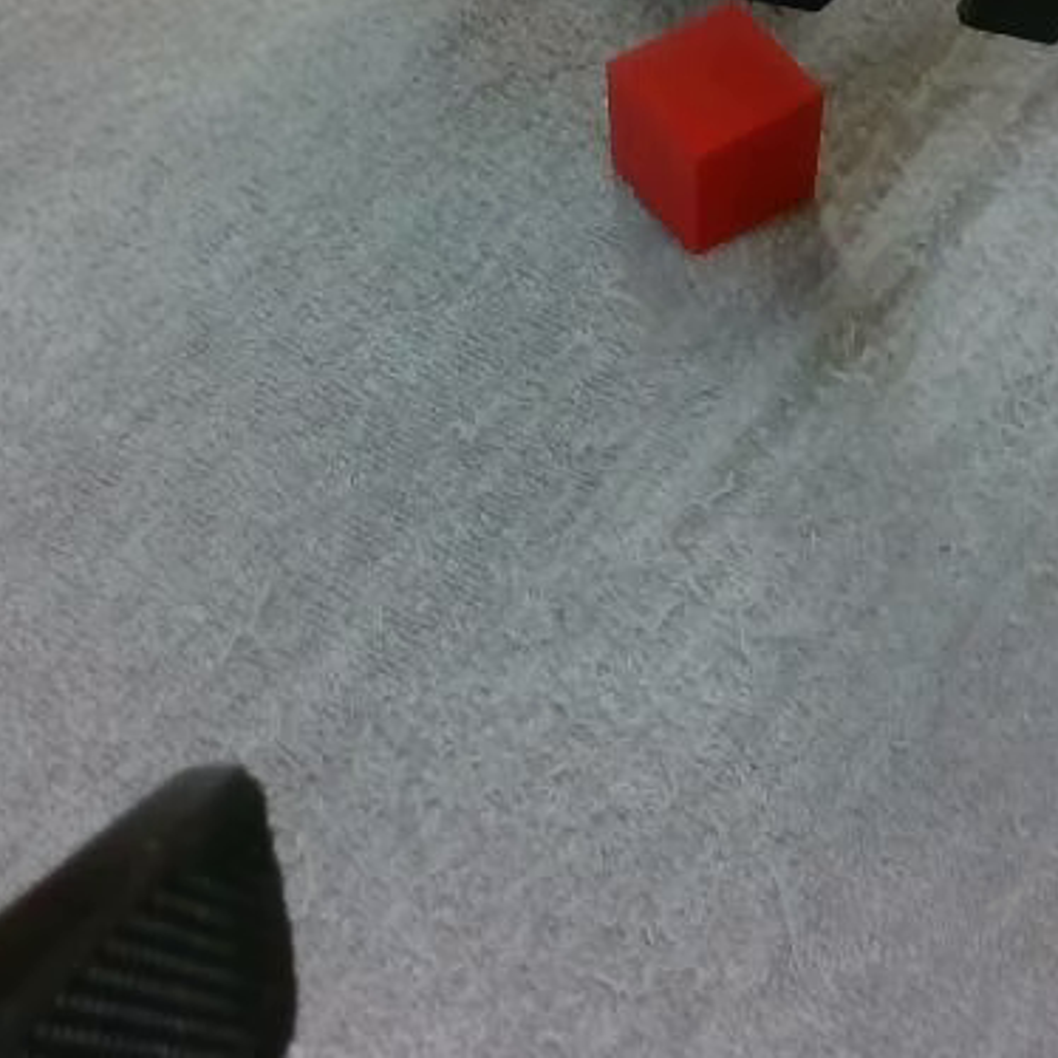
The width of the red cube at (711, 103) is 5.6 cm.
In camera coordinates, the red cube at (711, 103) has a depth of 41.0 cm.
